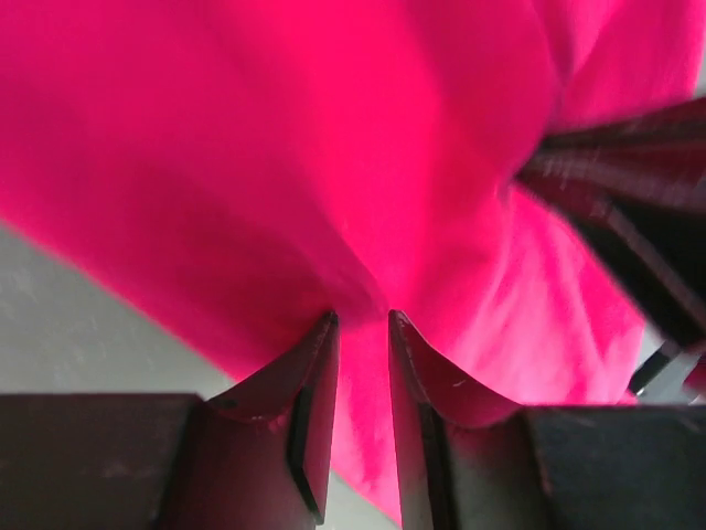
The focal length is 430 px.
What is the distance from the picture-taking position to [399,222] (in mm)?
139

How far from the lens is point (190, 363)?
12.9 centimetres

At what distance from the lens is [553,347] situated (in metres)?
0.214

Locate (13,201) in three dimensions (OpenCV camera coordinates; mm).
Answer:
(-72, -13, 89)

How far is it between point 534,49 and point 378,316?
97 mm

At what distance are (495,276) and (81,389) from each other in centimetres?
14.1

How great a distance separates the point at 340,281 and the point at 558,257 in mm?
105

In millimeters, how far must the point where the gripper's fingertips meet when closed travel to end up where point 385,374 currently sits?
33

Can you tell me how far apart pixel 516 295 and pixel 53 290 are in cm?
16.2

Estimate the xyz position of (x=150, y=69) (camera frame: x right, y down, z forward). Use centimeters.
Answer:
(-4.4, -4.1, 8.9)

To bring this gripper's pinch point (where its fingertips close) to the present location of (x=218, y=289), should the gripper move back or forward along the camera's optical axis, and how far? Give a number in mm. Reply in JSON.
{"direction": "back", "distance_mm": 30}

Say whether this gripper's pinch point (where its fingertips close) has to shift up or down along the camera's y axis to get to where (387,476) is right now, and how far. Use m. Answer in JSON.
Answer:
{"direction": "down", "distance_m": 0.076}

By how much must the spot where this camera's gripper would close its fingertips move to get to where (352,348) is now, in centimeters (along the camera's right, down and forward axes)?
(-0.3, 1.0, 0.6)

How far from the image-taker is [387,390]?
0.173m

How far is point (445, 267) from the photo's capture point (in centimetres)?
15.4

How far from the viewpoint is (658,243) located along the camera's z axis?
4.40 inches

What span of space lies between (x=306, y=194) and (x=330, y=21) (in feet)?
0.139

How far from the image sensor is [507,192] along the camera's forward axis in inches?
5.89

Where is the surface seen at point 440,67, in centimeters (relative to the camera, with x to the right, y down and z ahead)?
(2.3, -5.5, 11.9)

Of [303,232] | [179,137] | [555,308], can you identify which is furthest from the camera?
[555,308]

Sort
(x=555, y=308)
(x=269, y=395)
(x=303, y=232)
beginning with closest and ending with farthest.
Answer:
(x=269, y=395) < (x=303, y=232) < (x=555, y=308)

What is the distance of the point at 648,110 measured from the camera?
109 millimetres

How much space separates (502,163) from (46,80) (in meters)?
0.122

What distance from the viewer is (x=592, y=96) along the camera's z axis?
146 millimetres

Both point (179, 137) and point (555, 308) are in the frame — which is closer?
point (179, 137)

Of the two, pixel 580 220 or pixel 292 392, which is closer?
pixel 292 392
